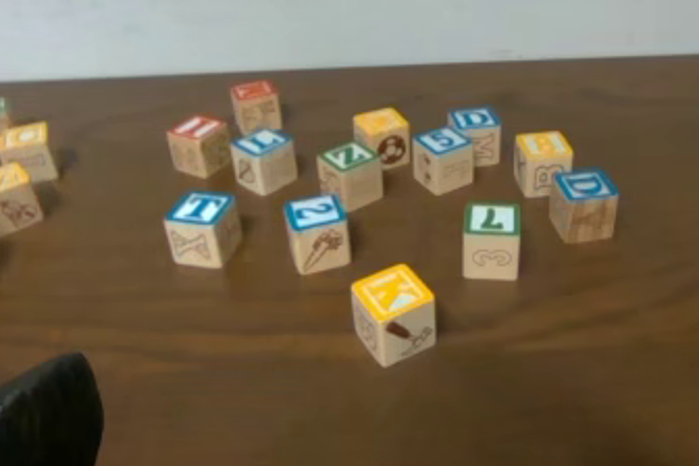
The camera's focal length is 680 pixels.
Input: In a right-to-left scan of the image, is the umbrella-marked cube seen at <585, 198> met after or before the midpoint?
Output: before
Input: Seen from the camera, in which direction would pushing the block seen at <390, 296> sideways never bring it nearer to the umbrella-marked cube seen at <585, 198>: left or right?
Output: left
